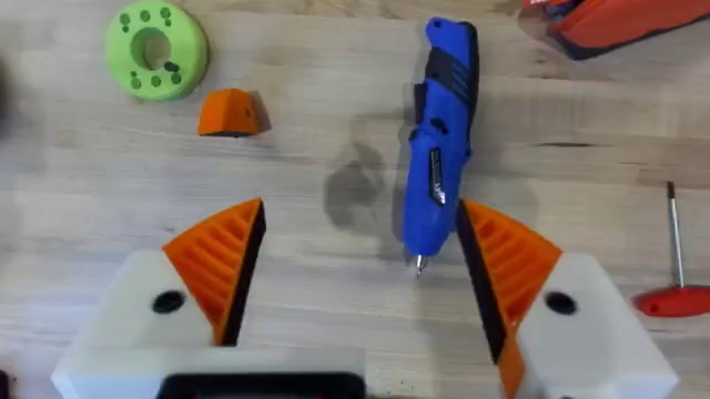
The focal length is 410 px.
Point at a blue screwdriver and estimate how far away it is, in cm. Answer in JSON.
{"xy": [447, 90], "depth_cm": 33.6}
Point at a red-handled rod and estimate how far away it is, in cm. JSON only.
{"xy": [681, 300], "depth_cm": 37.1}
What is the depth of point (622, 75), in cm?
36.2
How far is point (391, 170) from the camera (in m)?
0.385
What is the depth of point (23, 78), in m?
0.393
